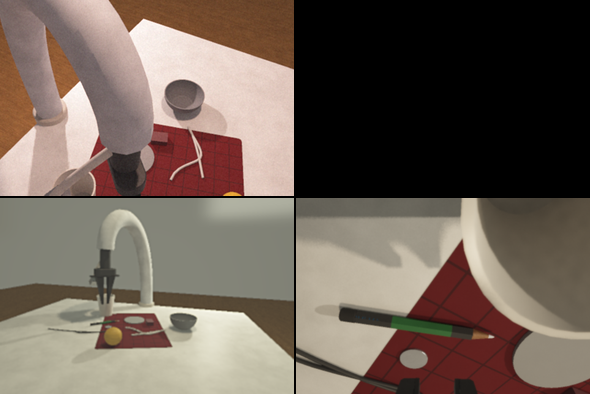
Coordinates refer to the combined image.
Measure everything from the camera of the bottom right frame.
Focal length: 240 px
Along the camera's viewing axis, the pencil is 19 centimeters out.
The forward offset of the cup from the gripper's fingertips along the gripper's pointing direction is 4 centimeters.
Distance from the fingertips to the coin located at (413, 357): 11 centimeters.
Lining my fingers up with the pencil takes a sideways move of 2 centimeters left.
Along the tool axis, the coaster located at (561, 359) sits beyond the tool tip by 7 centimeters.
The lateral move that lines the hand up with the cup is 6 centimeters right.
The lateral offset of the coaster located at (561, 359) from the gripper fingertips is 11 centimeters right.
